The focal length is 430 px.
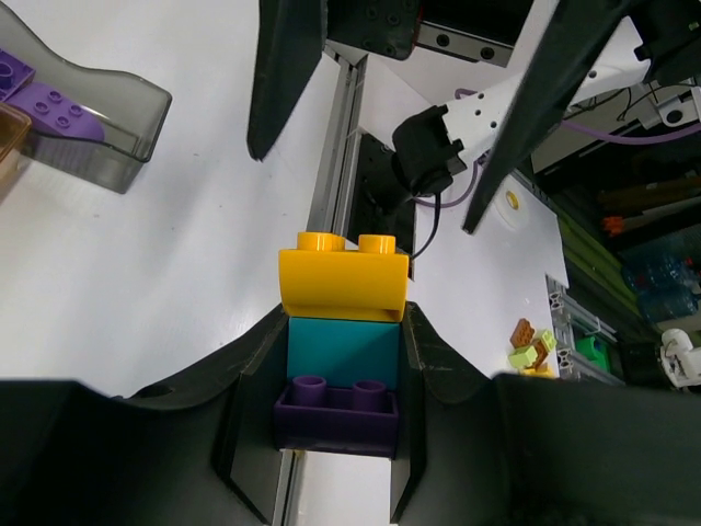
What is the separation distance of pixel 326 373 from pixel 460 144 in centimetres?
40.7

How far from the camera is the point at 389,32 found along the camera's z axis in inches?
7.29

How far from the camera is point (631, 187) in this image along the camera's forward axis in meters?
3.895

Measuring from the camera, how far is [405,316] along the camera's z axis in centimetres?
12.6

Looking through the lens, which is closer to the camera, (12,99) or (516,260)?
(12,99)

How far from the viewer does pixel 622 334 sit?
0.958 m

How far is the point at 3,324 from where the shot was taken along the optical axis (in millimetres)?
293

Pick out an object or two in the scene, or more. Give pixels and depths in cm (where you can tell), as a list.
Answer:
- yellow-orange lego (342, 281): 11.8 cm
- smoky grey bin (110, 136)

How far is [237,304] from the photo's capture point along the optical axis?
0.412m

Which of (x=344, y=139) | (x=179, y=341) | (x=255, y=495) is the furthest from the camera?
(x=344, y=139)

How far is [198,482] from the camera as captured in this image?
0.219 ft

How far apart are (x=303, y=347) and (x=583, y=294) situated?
11.282ft

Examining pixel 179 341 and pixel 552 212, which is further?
pixel 552 212

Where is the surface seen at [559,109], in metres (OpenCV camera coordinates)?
(0.072, -0.054, 0.147)

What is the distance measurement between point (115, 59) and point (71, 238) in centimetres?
20.1

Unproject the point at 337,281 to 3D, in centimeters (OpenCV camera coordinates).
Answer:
(-0.3, 0.4, 11.8)

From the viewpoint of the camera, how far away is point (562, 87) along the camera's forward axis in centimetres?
13.5

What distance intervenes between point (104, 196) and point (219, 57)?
248mm
